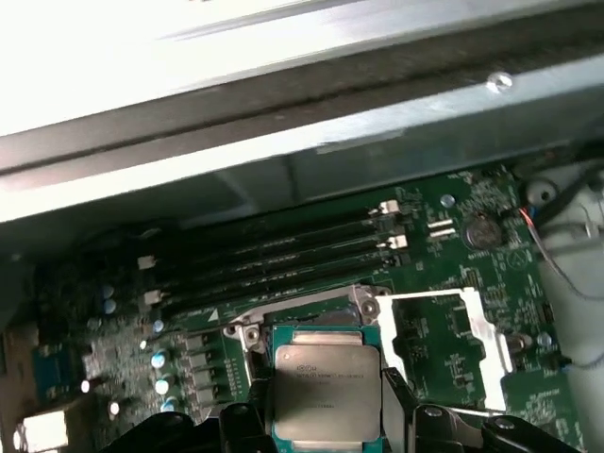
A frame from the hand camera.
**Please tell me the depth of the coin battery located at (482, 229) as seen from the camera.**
I'd say 22.2 cm.

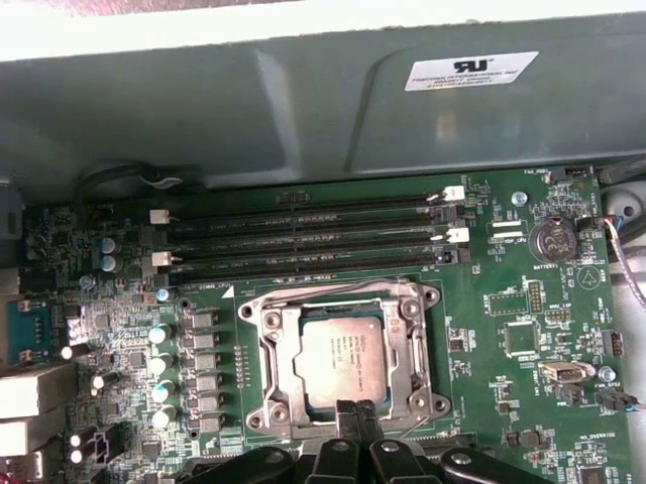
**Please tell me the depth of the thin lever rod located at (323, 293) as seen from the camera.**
I'd say 20.2 cm.

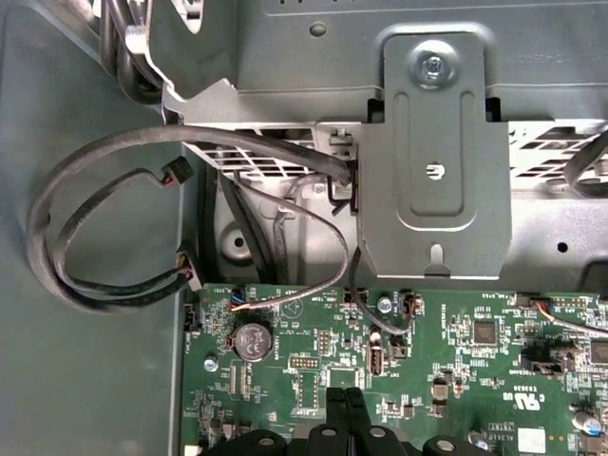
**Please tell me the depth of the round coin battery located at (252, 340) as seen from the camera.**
I'd say 20.1 cm.

